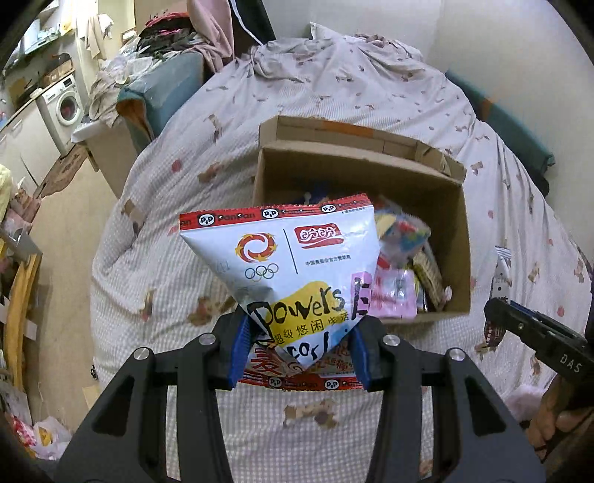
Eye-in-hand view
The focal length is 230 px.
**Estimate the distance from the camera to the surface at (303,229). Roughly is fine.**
about 0.10 m

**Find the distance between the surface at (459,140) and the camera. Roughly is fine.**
about 0.56 m

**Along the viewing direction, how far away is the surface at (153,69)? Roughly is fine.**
about 0.35 m

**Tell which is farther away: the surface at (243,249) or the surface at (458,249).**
the surface at (458,249)

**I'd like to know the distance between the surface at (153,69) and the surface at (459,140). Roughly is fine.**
about 0.90 m

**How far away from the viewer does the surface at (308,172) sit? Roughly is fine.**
about 0.29 m

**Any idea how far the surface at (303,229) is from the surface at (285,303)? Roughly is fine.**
about 0.03 m

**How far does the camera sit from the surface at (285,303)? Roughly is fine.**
about 0.09 m

